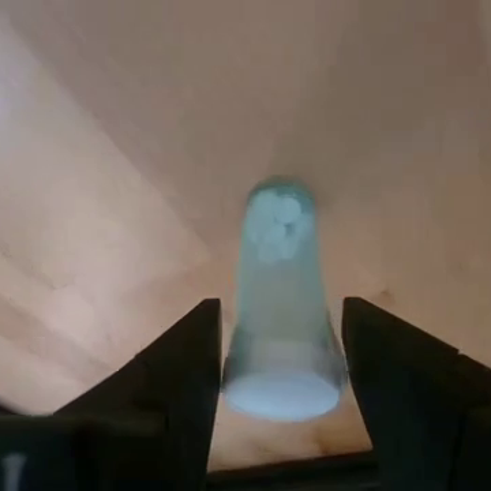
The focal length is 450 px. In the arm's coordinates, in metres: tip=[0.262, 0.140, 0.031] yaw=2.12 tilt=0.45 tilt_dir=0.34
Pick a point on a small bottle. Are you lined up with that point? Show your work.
Small bottle: at (284, 377)
Going straight down, the gripper lands at: (292, 320)
Offset right in the image: about -0.001 m
Offset up in the image: about 0.004 m
Image right, in the arm's axes = (cos(yaw), sin(yaw)) = (cos(2.12), sin(2.12)) = (-0.522, 0.853)
Image up, in the arm's axes = (-sin(yaw), cos(yaw)) = (-0.853, -0.522)
Move = offset right * image right + offset up * image up = -0.001 * (-0.522, 0.853) + 0.004 * (-0.853, -0.522) = (-0.003, -0.003) m
Target = tip + move = (0.262, 0.140) + (-0.003, -0.003) = (0.259, 0.137) m
Distance to move = sqrt((-0.003)^2 + (-0.003)^2) = 0.004 m
Lined up (within 0.02 m)? 0.004 < 0.02, so yes
